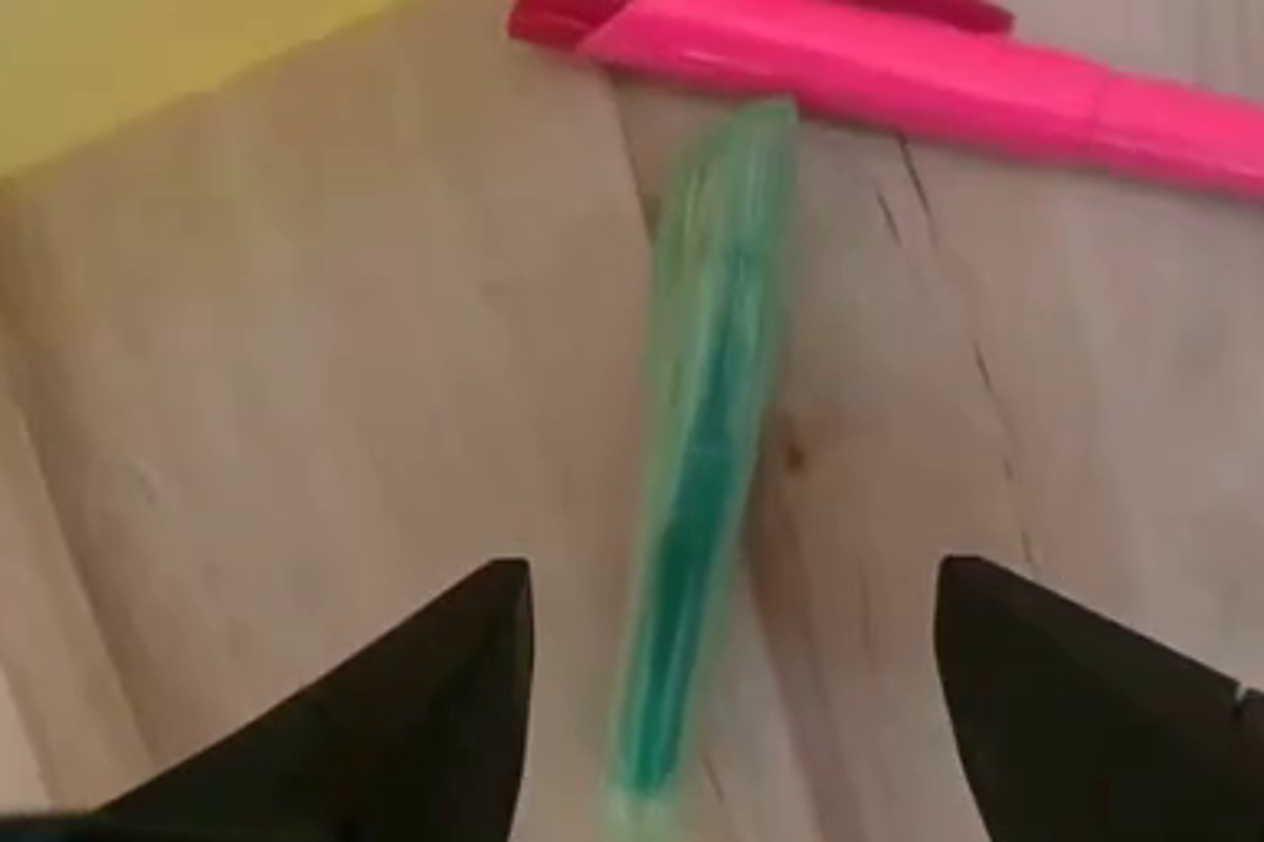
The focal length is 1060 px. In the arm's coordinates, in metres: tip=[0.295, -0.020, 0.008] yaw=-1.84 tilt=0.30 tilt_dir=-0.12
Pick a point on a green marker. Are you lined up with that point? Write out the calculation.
Green marker: at (699, 453)
Spot straight below the gripper: (739, 581)
Gap right in the picture ≈ -0.005 m
Gap up in the picture ≈ 0.015 m
Picture right, in the arm's axes = (cos(yaw), sin(yaw)) = (cos(-1.84), sin(-1.84)) = (-0.266, -0.964)
Picture up, in the arm's axes = (-sin(yaw), cos(yaw)) = (0.964, -0.266)
Move = gap right × picture right + gap up × picture up = -0.005 × (-0.266, -0.964) + 0.015 × (0.964, -0.266) = (0.016, 0.001) m
New position = tip + move = (0.295, -0.020) + (0.016, 0.001) = (0.311, -0.019) m
Distance to move = √(0.016² + 0.001²) = 0.016 m
Lined up (within 0.02 m)? 0.016 < 0.02, so yes
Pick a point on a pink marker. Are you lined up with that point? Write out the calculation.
Pink marker: at (1098, 109)
Spot straight below the gripper: (739, 581)
Gap right in the picture ≈ 0.038 m
Gap up in the picture ≈ 0.053 m
Picture right, in the arm's axes = (cos(yaw), sin(yaw)) = (cos(-1.84), sin(-1.84)) = (-0.266, -0.964)
Picture up, in the arm's axes = (-sin(yaw), cos(yaw)) = (0.964, -0.266)
Move = gap right × picture right + gap up × picture up = 0.038 × (-0.266, -0.964) + 0.053 × (0.964, -0.266) = (0.041, -0.051) m
New position = tip + move = (0.295, -0.020) + (0.041, -0.051) = (0.336, -0.071) m
Distance to move = √(0.041² + (-0.051)²) = 0.065 m
Lined up (within 0.02 m)? 0.065 ≥ 0.02, so no
